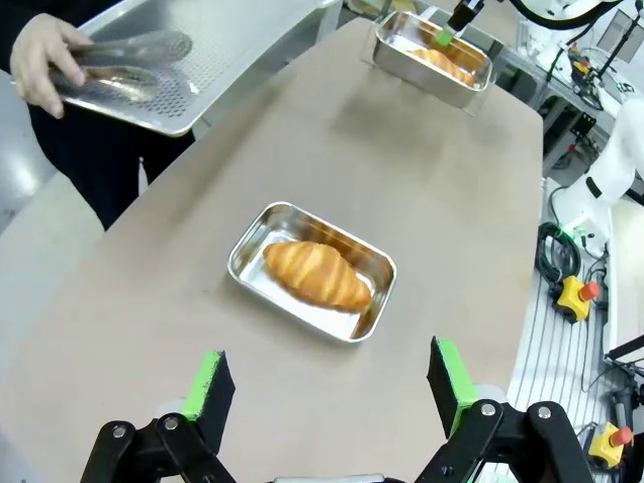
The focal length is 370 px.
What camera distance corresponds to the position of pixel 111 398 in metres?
0.35

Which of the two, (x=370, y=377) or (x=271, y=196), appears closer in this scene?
(x=370, y=377)

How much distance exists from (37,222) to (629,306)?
213.8 cm

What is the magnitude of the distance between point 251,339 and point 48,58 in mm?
402

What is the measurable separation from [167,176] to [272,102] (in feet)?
0.82

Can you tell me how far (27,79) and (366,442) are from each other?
0.55m

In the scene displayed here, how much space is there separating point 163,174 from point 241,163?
0.401 ft

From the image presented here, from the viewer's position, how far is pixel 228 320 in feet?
1.40

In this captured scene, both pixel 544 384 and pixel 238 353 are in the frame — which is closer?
pixel 238 353

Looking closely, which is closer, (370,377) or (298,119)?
(370,377)

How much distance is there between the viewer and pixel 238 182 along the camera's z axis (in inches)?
21.03

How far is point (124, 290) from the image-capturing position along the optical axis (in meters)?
0.41

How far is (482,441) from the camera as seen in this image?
8.0 cm

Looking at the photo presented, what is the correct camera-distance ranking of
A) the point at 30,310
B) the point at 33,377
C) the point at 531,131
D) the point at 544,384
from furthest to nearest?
1. the point at 30,310
2. the point at 531,131
3. the point at 544,384
4. the point at 33,377

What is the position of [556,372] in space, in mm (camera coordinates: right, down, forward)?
(492, 272, 627)

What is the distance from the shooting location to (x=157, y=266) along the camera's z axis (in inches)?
17.37

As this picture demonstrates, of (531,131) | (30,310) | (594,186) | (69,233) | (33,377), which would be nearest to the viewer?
(33,377)

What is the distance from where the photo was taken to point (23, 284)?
114.4 cm

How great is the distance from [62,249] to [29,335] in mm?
1154

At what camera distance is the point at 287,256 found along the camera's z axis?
0.45 meters

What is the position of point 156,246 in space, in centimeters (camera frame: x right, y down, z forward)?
(-22.0, 0.5, 45.5)

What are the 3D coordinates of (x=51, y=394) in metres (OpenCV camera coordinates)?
(-0.323, 0.181, 0.326)

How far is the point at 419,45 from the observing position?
0.56m
